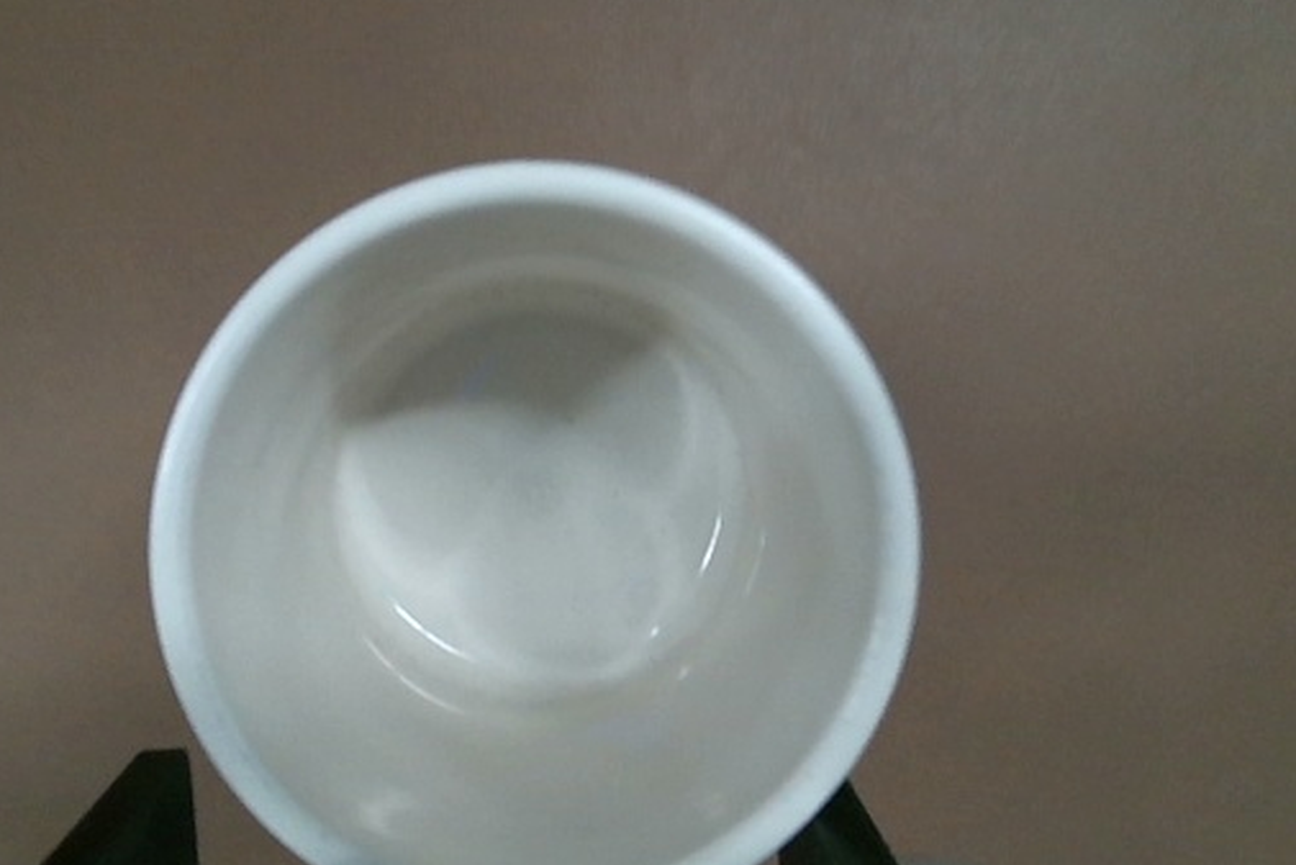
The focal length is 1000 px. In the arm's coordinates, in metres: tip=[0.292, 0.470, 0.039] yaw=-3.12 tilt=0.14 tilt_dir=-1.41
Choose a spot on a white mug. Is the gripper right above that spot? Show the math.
White mug: pixel (532, 545)
Spot straight below the gripper: (486, 758)
Offset right in the picture ≈ 0.007 m
Offset up in the picture ≈ 0.032 m
Picture right, in the arm's axes = (cos(yaw), sin(yaw)) = (cos(-3.12), sin(-3.12)) = (-1.000, -0.022)
Picture up, in the arm's axes = (-sin(yaw), cos(yaw)) = (0.022, -1.000)
Move = offset right * picture right + offset up * picture up = 0.007 * (-1.000, -0.022) + 0.032 * (0.022, -1.000) = (-0.006, -0.032) m
New position = tip + move = (0.292, 0.470) + (-0.006, -0.032) = (0.286, 0.438) m
Distance to move = sqrt((-0.006)^2 + (-0.032)^2) = 0.033 m
Lined up (within 0.02 m)? 0.033 >= 0.02, so no
